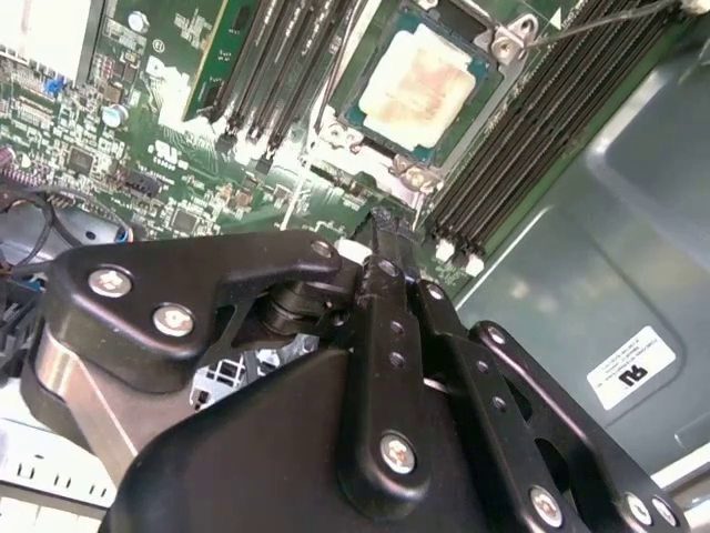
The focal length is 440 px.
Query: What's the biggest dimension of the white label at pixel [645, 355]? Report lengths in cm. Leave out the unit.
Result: 2.9
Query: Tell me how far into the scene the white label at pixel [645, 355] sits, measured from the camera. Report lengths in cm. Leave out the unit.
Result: 15.1
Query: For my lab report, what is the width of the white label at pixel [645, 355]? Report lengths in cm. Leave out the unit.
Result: 1.5
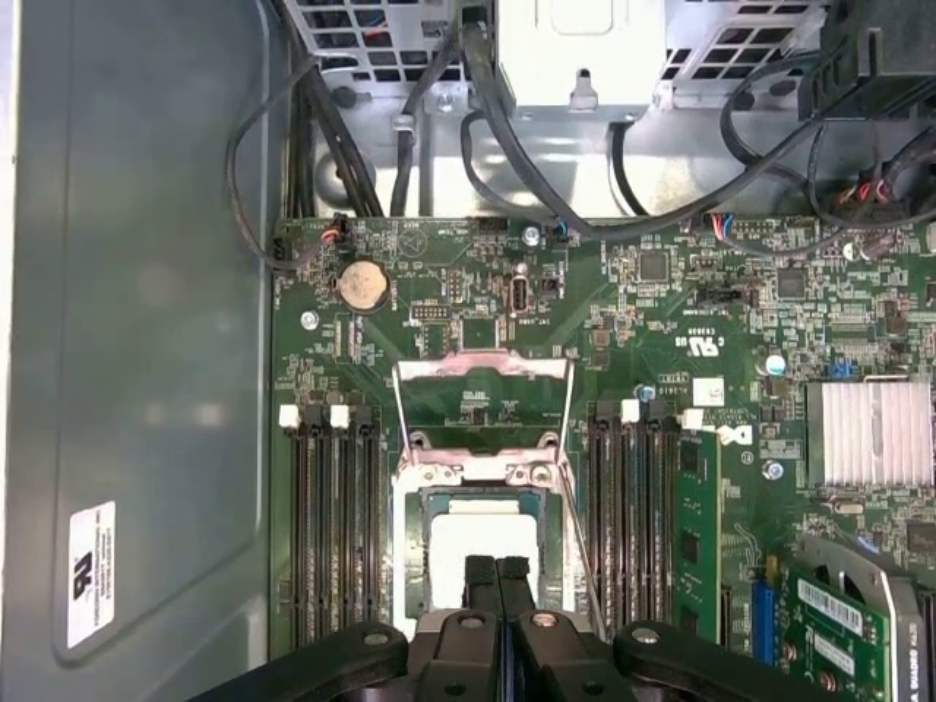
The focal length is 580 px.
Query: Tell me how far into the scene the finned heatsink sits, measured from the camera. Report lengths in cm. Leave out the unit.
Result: 23.2
